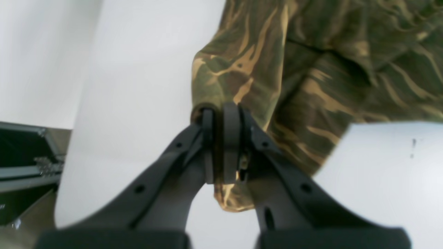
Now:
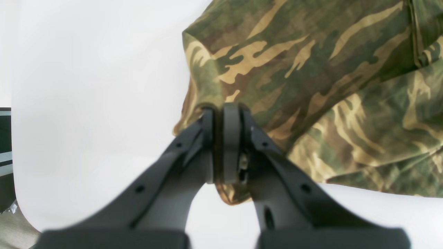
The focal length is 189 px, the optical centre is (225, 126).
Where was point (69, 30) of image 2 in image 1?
[134, 74]
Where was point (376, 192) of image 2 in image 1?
hidden
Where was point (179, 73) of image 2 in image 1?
hidden
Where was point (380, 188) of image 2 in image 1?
hidden
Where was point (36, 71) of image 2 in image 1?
[101, 103]
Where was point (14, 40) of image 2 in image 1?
[87, 77]
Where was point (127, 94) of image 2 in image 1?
[173, 128]
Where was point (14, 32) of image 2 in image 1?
[89, 72]
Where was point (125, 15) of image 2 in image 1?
[180, 67]
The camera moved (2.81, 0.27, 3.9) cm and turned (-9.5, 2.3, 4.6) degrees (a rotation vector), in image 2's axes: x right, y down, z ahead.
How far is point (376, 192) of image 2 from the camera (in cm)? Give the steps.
Same point in image 1: hidden, so can't triangulate
Depth ~ 20.2 cm
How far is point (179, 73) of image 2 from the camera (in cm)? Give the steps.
Same point in image 1: hidden, so can't triangulate
Depth ~ 20.4 cm
